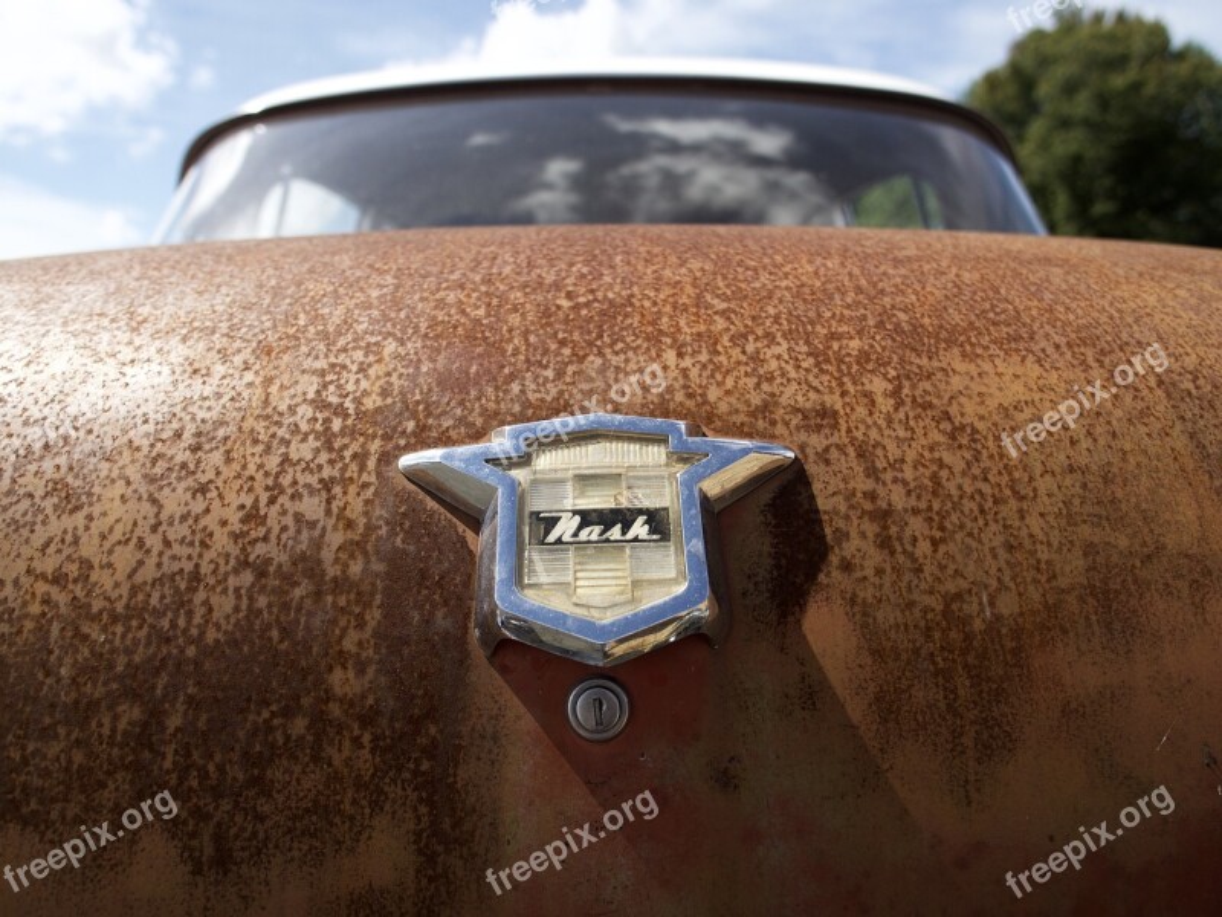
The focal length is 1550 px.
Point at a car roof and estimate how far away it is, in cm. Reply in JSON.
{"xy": [588, 71], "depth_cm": 223.8}
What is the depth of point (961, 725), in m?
1.252
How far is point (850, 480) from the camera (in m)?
1.310
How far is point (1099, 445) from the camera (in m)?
1.346
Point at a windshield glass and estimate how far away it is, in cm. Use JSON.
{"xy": [594, 168], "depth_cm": 213.2}
